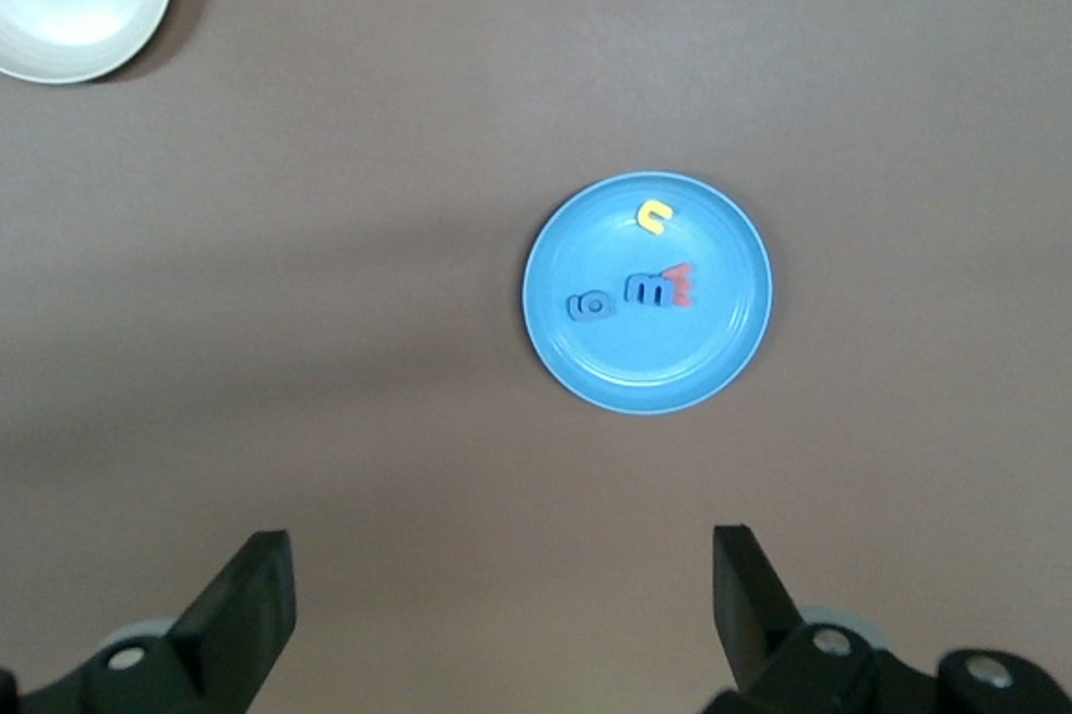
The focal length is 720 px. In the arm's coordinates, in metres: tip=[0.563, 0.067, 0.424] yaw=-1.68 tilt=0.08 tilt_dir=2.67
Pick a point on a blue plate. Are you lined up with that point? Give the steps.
Blue plate: pixel (648, 279)
Going straight down, the gripper lands at: (547, 254)
Offset right in the image ≈ 0.082 m
Offset up in the image ≈ -0.023 m
Image right, in the arm's axes = (cos(yaw), sin(yaw)) = (cos(-1.68), sin(-1.68)) = (-0.109, -0.994)
Image up, in the arm's axes = (-sin(yaw), cos(yaw)) = (0.994, -0.109)
Move = offset right · image right + offset up · image up = 0.082 · (-0.109, -0.994) + (-0.023) · (0.994, -0.109) = (-0.032, -0.079) m
Target = tip + move = (0.563, 0.067) + (-0.032, -0.079) = (0.531, -0.012) m
Length of the move = √((-0.032)² + (-0.079)²) = 0.085 m
Lined up (within 0.02 m)? 0.085 ≥ 0.02, so no
